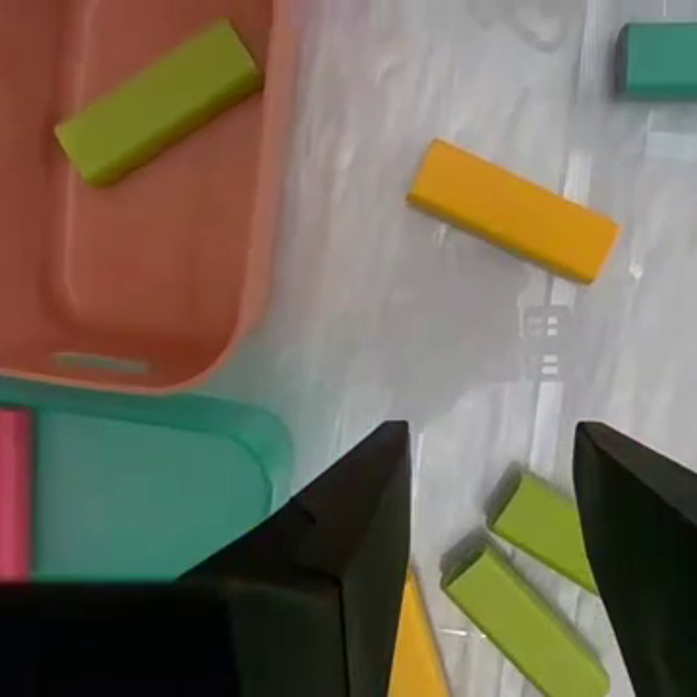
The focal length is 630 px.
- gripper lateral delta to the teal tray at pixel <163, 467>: Left: 4.7 in
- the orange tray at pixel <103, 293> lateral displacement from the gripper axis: Left: 5.5 in
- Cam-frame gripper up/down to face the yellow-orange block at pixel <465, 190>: Up
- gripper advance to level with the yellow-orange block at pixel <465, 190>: 5.6 in
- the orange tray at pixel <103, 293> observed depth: 9.9 in
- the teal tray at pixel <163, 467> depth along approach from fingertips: 5.1 in
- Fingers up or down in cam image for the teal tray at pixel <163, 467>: Down
